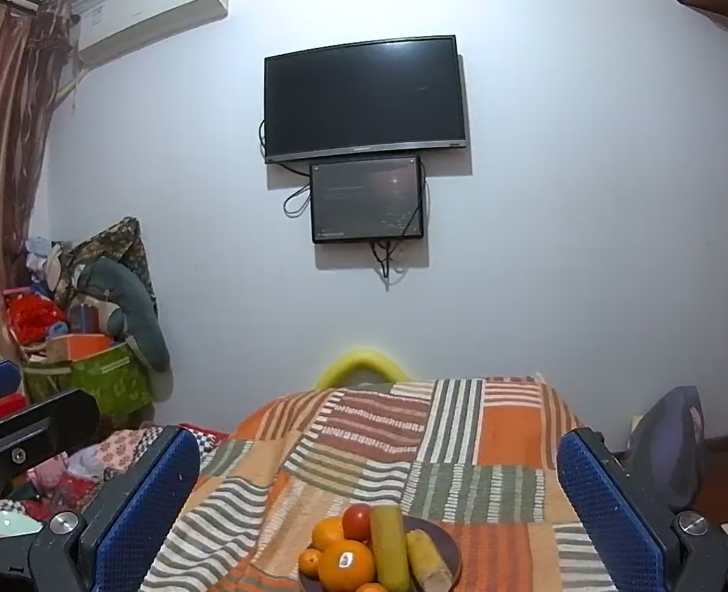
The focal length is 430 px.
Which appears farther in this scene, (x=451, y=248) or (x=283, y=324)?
(x=283, y=324)

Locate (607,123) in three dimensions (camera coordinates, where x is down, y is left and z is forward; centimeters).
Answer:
(-65.6, -89.9, 132.3)

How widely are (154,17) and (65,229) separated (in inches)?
44.32

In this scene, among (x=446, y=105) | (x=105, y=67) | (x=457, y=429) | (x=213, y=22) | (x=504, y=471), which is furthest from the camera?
(x=105, y=67)

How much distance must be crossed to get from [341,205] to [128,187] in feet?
3.38

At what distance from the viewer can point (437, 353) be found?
1552mm

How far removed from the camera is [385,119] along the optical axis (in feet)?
4.62

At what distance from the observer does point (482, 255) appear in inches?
58.17

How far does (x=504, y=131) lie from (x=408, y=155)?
36.6 centimetres

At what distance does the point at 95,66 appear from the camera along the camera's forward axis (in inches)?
65.89

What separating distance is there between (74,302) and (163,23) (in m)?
1.30

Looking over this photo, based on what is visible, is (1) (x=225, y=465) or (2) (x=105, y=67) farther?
(2) (x=105, y=67)

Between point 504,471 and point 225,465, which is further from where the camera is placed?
point 225,465

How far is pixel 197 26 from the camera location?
1.55 meters

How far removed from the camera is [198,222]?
1.65 metres

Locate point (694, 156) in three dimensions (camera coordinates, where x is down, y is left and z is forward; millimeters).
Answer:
(-572, -1301, 1262)

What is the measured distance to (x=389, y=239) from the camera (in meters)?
1.46

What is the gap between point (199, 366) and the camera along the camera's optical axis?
173.5 cm

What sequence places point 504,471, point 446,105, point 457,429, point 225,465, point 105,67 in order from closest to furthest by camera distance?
point 504,471, point 225,465, point 457,429, point 446,105, point 105,67

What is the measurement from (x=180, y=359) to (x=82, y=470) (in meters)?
0.84

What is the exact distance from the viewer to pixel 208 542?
1.618 feet

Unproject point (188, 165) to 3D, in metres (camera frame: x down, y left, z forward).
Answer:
(-0.548, 0.734, 1.631)

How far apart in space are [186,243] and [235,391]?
0.65m
